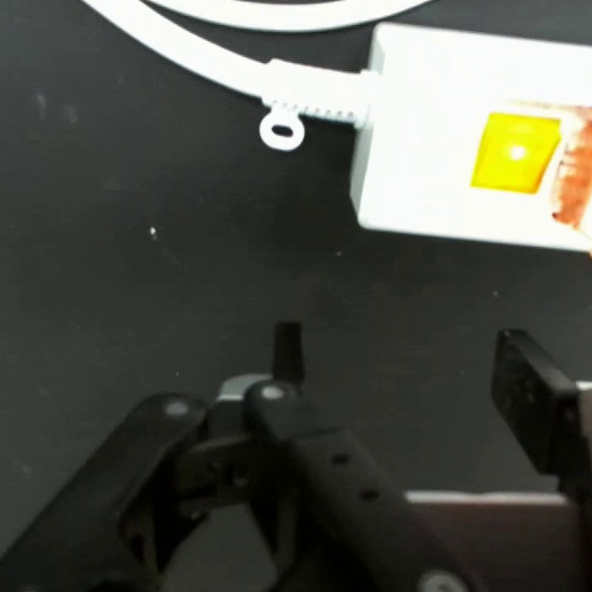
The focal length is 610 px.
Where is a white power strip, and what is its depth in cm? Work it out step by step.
Position in the image: (431, 177)
Opposite edges: (427, 234), (464, 31)
Apparent size = sqrt((464 - 427)^2 + (234 - 31)^2) = 206 px
Physical size: about 5.8 cm
Distance = focal length * physical size / apparent size = 610 * 5.8 / 206 = 17.2 cm
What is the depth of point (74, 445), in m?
0.274
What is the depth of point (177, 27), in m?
0.180
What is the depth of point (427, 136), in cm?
16.4
